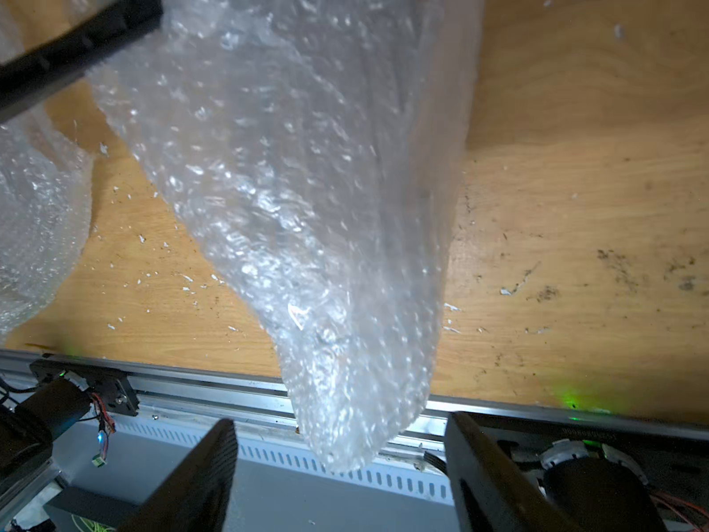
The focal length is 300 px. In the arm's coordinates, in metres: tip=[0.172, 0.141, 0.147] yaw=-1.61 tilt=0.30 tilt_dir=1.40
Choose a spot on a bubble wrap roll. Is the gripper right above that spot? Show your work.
Bubble wrap roll: pixel (264, 76)
Where the gripper would land: (393, 255)
Gap right in the image ≈ -0.036 m
Gap up in the image ≈ 0.098 m
Image right, in the arm's axes = (cos(yaw), sin(yaw)) = (cos(-1.61), sin(-1.61)) = (-0.039, -0.999)
Image up, in the arm's axes = (-sin(yaw), cos(yaw)) = (0.999, -0.039)
Move = gap right * image right + gap up * image up = -0.036 * (-0.039, -0.999) + 0.098 * (0.999, -0.039) = (0.099, 0.032) m
New position = tip + move = (0.172, 0.141) + (0.099, 0.032) = (0.271, 0.173) m
Distance to move = sqrt(0.099^2 + 0.032^2) = 0.104 m
Lined up (within 0.02 m)? 0.104 >= 0.02, so no
